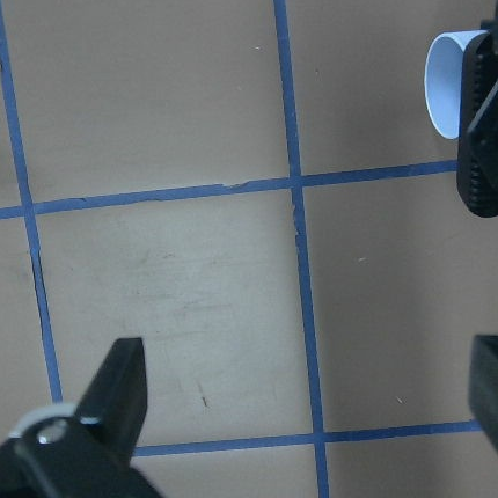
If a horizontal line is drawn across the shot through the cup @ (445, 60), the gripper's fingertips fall below it.
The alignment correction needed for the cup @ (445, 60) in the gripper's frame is 11.7 cm to the right and 10.3 cm up.
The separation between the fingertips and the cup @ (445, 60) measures 32.2 cm.
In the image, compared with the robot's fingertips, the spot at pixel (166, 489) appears lower.
